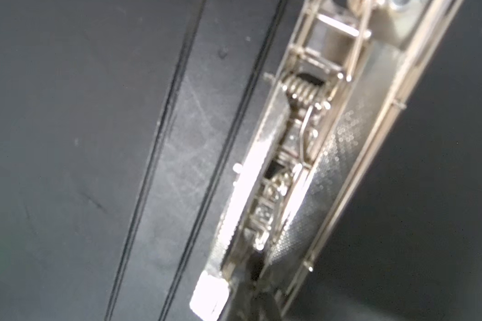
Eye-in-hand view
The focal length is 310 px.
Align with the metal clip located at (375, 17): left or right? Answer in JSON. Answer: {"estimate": "right"}
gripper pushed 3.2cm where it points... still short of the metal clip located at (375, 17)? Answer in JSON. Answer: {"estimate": false}
